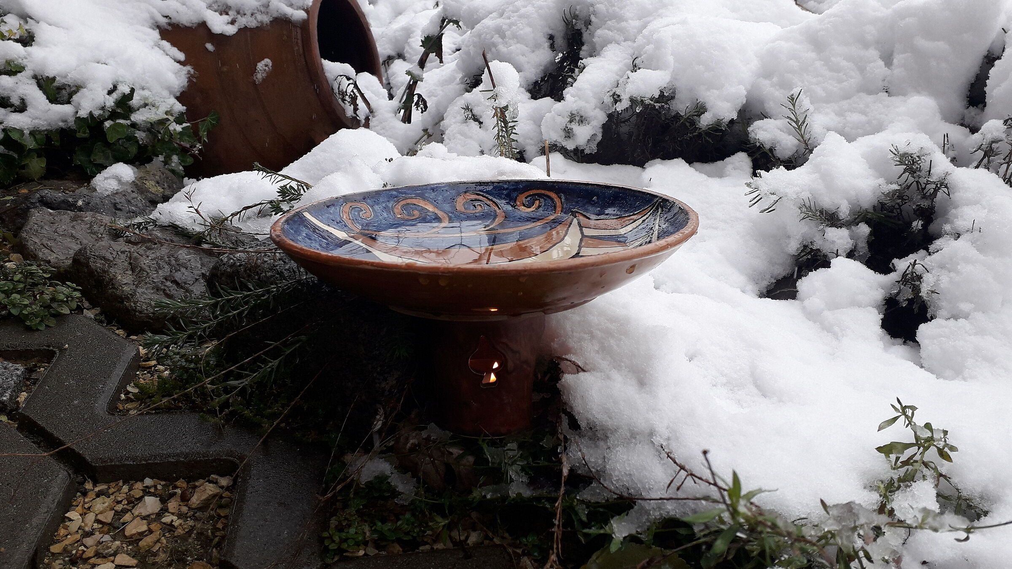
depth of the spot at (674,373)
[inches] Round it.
22
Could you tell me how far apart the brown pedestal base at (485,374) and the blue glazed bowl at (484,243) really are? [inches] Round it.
4
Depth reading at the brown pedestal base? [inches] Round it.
22
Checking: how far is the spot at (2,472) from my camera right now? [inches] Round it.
22
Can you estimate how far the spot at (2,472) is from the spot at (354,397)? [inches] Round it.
11
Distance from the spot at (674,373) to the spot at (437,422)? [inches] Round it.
8
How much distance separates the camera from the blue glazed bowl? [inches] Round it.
23
